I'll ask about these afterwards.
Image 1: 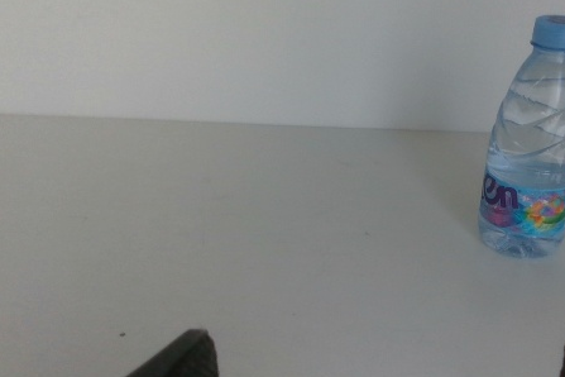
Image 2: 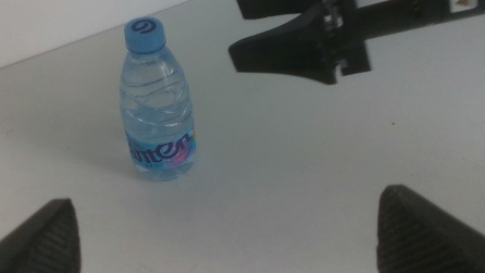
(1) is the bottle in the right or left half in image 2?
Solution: left
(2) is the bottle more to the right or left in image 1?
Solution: right
